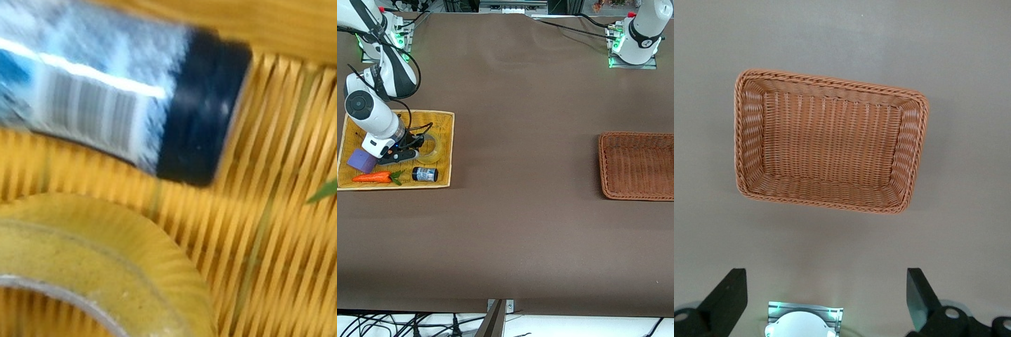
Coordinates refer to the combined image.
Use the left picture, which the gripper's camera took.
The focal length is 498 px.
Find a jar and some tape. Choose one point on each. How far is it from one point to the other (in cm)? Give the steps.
Jar: at (105, 85), depth ≈ 13.8 cm
Tape: at (66, 274), depth ≈ 12.1 cm
Offset across the image ≈ 5.1 cm
Depth offset = 13.8 − 12.1 = 1.7 cm
Straight-line distance = √(offset across the image² + depth offset²) = √(5.1² + 1.7²) = 5.4 cm
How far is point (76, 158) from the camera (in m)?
0.194
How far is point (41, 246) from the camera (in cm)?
12.0
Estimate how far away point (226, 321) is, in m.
0.199
